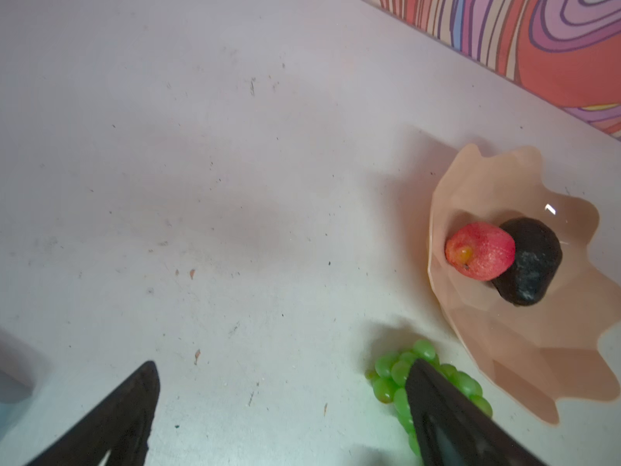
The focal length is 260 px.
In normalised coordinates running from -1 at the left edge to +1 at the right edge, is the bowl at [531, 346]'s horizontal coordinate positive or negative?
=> positive
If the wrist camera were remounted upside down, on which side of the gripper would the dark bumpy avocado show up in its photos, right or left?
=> left
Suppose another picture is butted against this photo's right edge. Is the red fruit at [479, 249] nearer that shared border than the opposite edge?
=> yes
